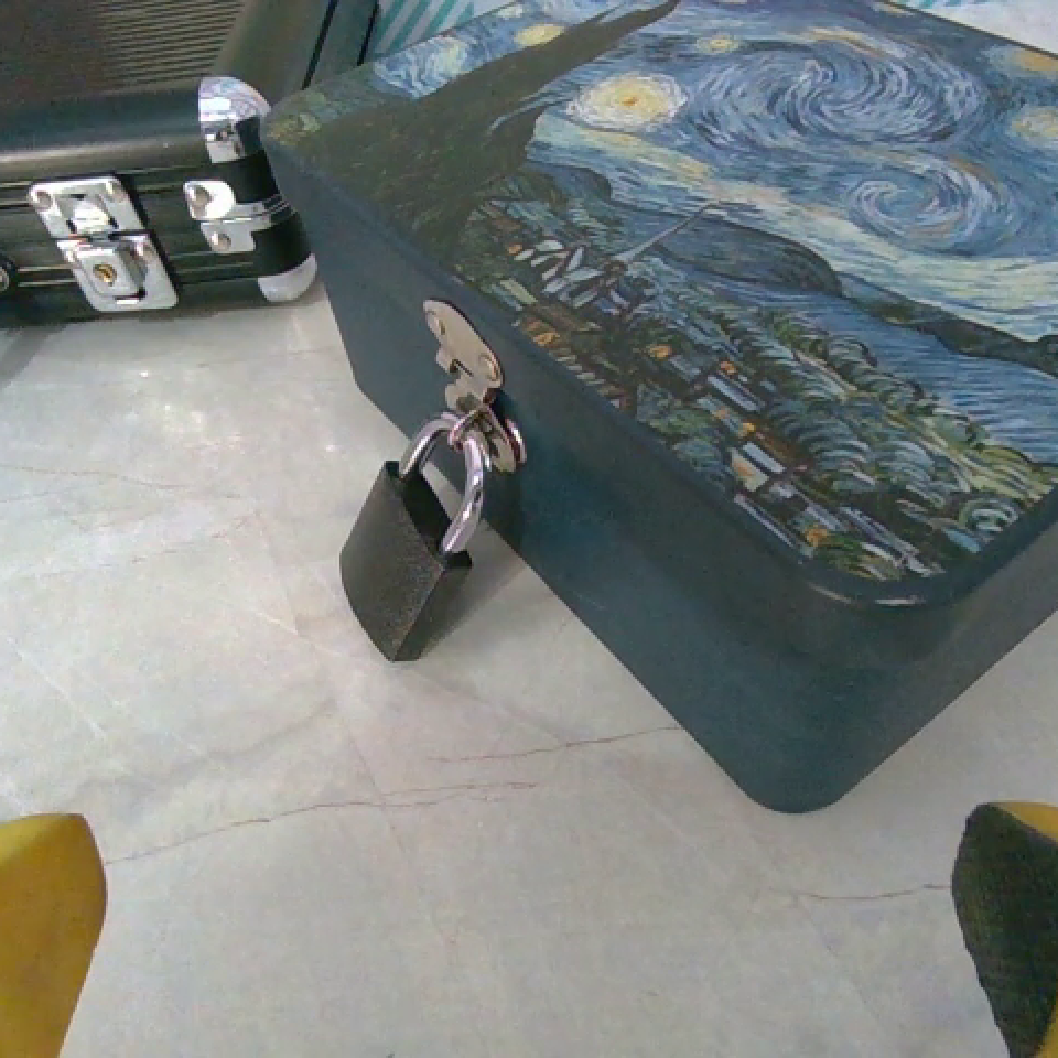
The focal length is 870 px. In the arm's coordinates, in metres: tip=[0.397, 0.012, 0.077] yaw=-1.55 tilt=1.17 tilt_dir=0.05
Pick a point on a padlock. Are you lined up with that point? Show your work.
Padlock: at (406, 563)
Where the gripper would land if lowered vertically: (562, 999)
Error right in the picture: about -0.027 m
Error up in the picture: about 0.076 m
Picture right, in the arm's axes = (cos(yaw), sin(yaw)) = (cos(-1.55), sin(-1.55)) = (0.021, -1.000)
Picture up, in the arm's axes = (-sin(yaw), cos(yaw)) = (1.000, 0.021)
Move = error right * picture right + error up * picture up = -0.027 * (0.021, -1.000) + 0.076 * (1.000, 0.021) = (0.075, 0.029) m
Goal = tip + move = (0.397, 0.012) + (0.075, 0.029) = (0.472, 0.041) m
Length of the move = sqrt(0.075^2 + 0.029^2) = 0.080 m
Lined up (within 0.02 m)? 0.080 >= 0.02, so no
